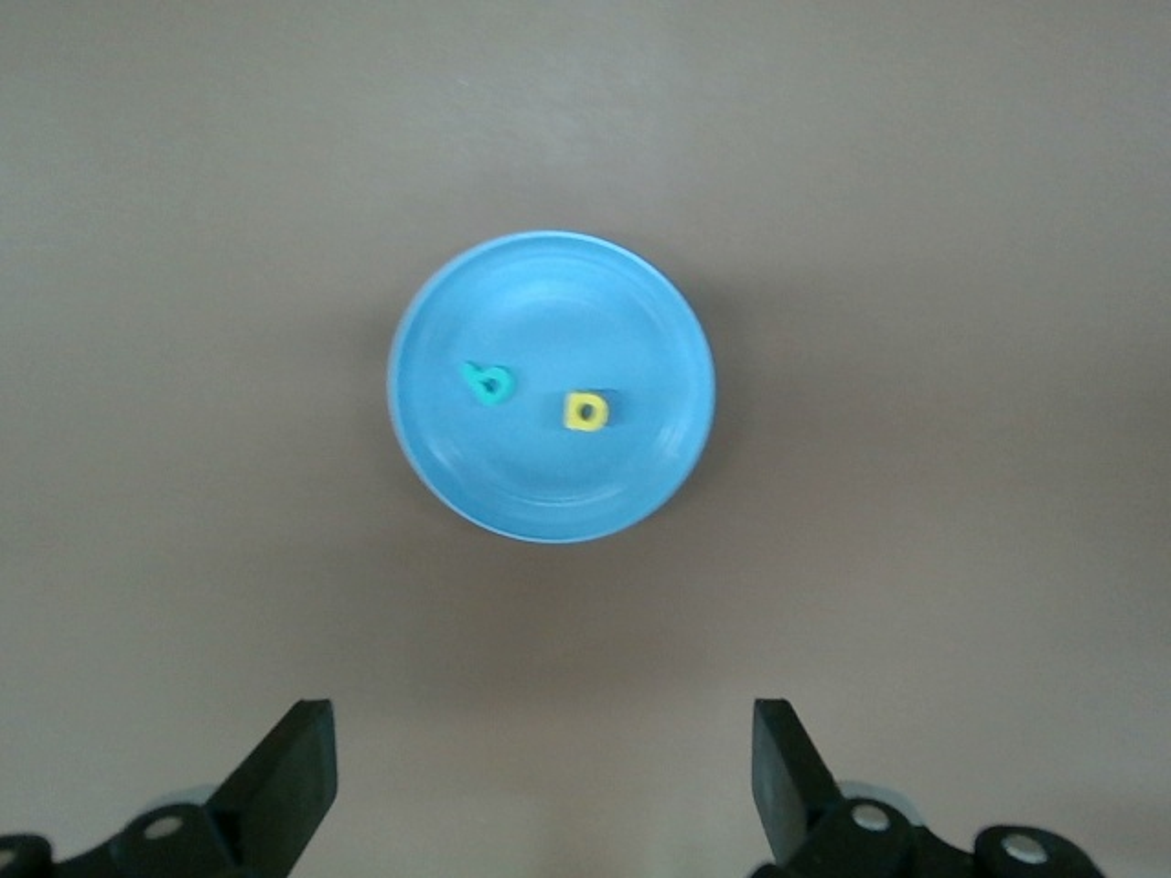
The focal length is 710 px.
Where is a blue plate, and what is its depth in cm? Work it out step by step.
Pixel: (551, 379)
Endpoints: (388, 387), (714, 387)
Size in pixels = 714 − 388 = 326 px
Physical size ≈ 19.9 cm
Depth = focal length × physical size / size in pixels = 710 × 19.9 / 326 = 43.3 cm
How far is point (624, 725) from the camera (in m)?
0.547
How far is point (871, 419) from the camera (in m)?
0.472
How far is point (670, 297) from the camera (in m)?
0.419
